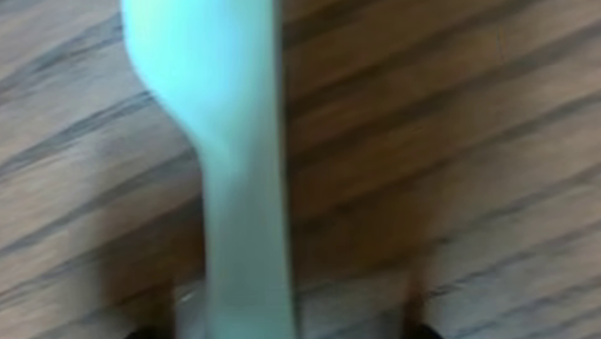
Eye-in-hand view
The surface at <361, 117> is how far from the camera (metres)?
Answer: 0.085 m
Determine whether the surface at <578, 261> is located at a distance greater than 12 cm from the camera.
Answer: no
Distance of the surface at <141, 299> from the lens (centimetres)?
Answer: 9.4 cm
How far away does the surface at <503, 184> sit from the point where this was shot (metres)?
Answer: 0.089 m
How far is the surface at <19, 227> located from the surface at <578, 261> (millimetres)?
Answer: 94 mm
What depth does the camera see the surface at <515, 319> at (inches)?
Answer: 3.8 in
